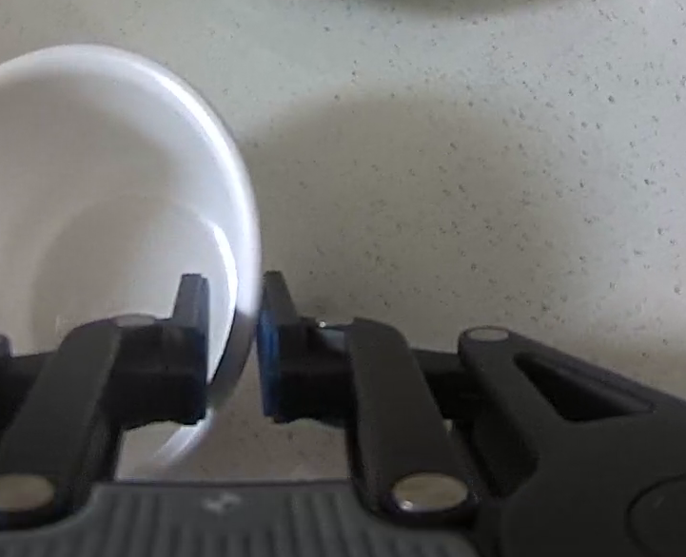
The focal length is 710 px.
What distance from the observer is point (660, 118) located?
0.168 meters

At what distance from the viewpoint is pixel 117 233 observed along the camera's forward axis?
0.569 feet

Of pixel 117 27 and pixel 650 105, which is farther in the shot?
pixel 117 27

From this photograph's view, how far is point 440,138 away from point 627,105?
52 mm

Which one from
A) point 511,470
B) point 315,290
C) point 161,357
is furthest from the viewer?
point 315,290

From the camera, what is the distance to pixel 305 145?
0.193 metres

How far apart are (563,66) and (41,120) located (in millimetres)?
136

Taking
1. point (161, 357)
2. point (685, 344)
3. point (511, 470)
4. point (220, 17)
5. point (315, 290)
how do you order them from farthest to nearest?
1. point (220, 17)
2. point (315, 290)
3. point (685, 344)
4. point (161, 357)
5. point (511, 470)

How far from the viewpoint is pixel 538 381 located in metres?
0.090

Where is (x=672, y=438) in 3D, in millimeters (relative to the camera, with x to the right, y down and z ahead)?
(36, 19, 70)

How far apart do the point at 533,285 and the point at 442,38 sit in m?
0.073

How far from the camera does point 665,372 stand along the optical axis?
0.158 meters

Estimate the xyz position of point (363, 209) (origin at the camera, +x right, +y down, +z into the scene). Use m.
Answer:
(0.006, -0.018, 0.185)

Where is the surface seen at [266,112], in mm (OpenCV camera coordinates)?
(-22, -48, 198)

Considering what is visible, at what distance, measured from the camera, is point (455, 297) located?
6.88 inches

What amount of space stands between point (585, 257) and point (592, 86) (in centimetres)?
4.5

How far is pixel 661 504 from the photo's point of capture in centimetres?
6.0

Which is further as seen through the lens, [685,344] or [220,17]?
[220,17]

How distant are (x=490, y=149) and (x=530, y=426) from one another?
0.117 metres

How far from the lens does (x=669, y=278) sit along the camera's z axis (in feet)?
0.530

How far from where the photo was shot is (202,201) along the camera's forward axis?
164 millimetres

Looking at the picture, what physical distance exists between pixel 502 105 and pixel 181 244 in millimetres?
91
